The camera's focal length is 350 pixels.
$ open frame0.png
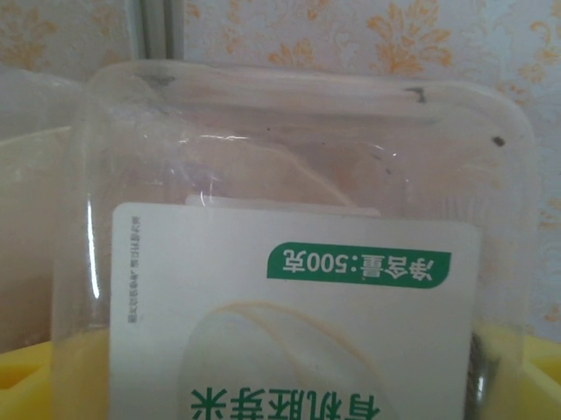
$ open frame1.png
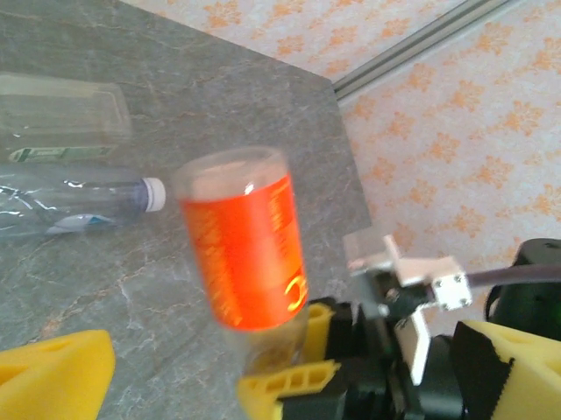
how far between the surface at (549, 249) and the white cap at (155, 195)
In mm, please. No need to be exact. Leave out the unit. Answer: 294
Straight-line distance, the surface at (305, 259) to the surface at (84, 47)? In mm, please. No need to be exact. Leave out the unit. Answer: 376
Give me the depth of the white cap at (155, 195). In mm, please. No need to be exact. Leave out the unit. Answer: 316
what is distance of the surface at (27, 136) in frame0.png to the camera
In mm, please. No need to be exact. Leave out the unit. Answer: 172
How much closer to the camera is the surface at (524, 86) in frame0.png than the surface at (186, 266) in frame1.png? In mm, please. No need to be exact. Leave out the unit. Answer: 167
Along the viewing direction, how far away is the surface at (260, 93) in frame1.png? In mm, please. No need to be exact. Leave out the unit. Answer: 541
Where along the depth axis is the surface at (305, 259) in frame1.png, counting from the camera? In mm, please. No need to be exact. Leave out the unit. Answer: 509
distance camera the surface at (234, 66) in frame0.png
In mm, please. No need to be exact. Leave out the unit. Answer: 307
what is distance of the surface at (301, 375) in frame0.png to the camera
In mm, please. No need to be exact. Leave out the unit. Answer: 70
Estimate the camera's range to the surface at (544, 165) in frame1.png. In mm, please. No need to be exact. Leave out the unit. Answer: 528
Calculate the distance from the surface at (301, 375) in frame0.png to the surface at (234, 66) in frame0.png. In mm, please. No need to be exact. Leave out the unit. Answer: 291
